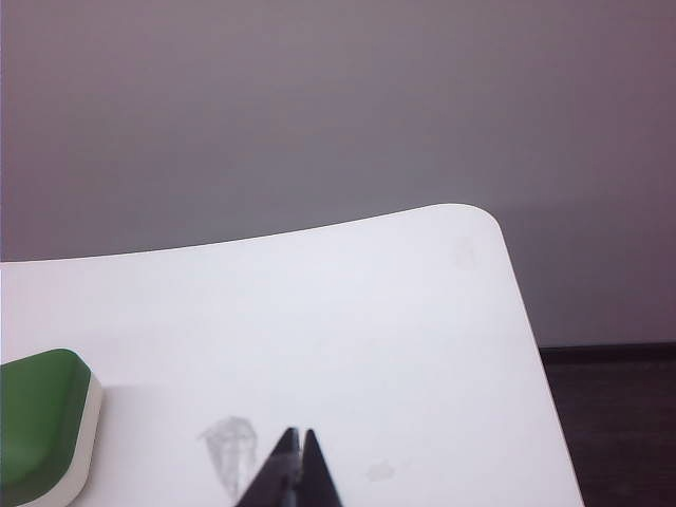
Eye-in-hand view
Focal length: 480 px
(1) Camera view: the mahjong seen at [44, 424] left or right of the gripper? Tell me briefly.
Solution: The answer is left.
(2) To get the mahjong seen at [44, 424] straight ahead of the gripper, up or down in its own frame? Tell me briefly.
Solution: It's down in the gripper's frame.
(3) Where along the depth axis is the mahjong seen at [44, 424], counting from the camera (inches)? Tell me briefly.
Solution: The camera is 11.3 inches from the mahjong seen at [44, 424].
